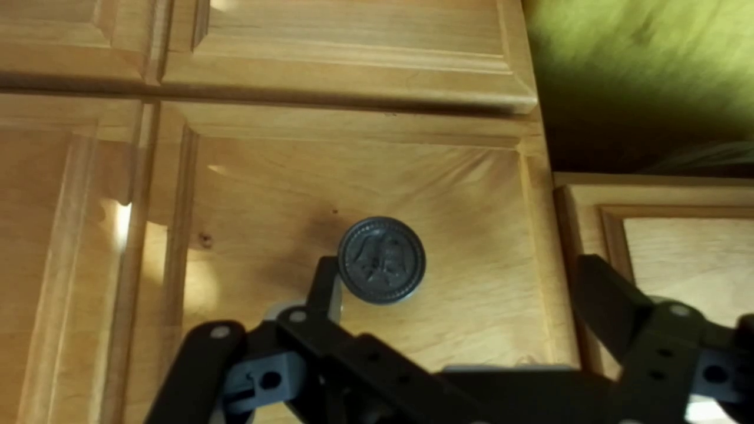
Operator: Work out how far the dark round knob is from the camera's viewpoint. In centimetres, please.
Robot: Approx. 14.9 centimeters.
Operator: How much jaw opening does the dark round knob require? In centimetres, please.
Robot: Approx. 3.1 centimeters.
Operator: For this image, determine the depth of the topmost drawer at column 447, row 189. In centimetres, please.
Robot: Approx. 18.3 centimeters.
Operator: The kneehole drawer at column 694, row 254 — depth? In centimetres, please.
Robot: Approx. 18.5 centimeters.
